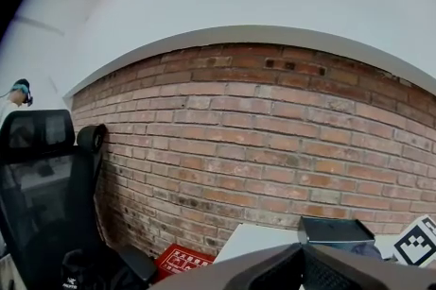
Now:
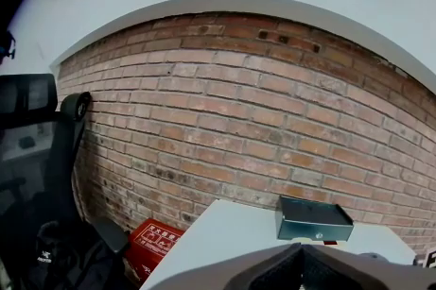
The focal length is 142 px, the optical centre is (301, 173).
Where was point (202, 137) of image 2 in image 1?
[222, 166]
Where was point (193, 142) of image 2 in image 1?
[213, 171]
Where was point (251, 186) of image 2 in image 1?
[272, 209]
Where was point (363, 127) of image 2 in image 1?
[375, 141]
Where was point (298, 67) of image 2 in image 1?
[307, 92]
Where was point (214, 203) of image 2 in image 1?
[238, 228]
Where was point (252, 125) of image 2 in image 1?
[269, 151]
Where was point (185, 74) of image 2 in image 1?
[200, 106]
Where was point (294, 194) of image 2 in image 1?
[315, 213]
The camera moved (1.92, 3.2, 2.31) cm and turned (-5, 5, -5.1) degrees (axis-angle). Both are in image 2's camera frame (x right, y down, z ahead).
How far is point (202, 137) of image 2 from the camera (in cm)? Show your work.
Match in image 1: (222, 166)
Lens distortion: too large to triangulate
Depth ≈ 44.7 cm
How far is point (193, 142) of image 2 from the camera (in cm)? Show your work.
Match in image 1: (213, 171)
Lens distortion: too large to triangulate
Depth ≈ 44.6 cm
